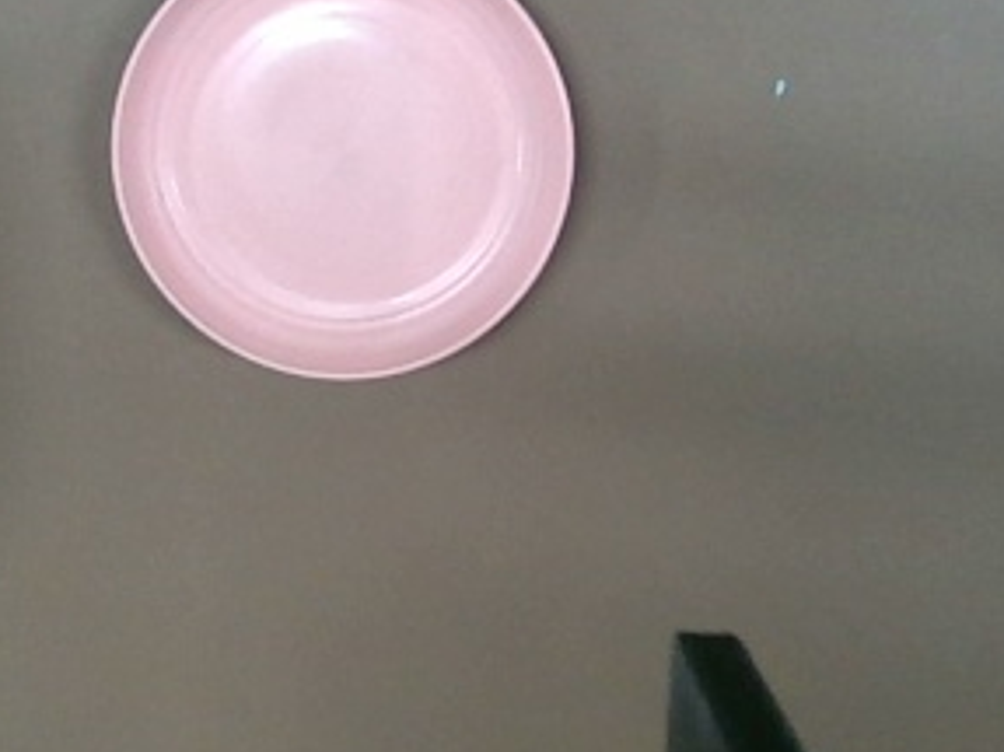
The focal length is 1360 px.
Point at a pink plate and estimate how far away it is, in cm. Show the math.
Pixel: (341, 145)
Opposite edges: (110, 152), (575, 152)
Apparent size = 575 − 110 = 465 px
Real size ≈ 20.3 cm
Distance from the camera = focal length × real size / apparent size = 1360 × 20.3 / 465 = 59.4 cm
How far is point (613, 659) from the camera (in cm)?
63.8
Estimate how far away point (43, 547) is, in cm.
64.0
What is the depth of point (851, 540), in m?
0.624
